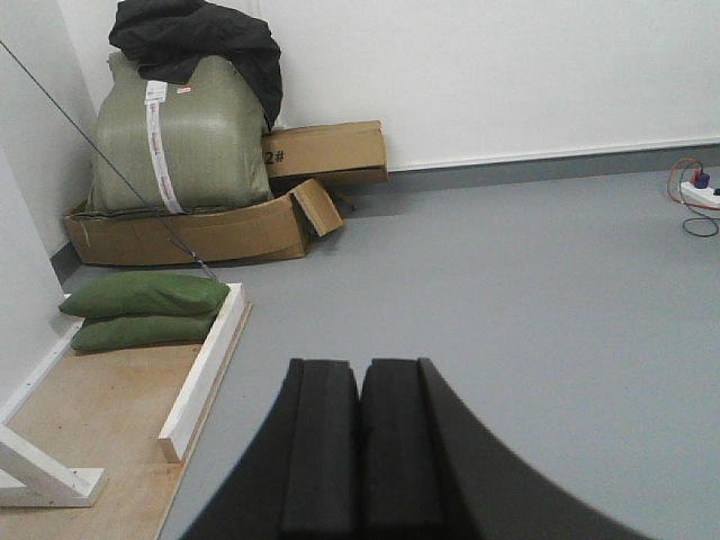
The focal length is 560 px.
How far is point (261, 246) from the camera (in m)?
2.043
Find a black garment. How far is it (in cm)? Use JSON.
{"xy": [165, 34], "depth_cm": 197.7}
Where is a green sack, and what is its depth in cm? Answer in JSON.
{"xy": [146, 291], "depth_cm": 162.1}
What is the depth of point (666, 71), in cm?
222.5
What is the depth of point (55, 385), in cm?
157.5
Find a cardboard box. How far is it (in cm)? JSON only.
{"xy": [341, 154], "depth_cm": 217.2}
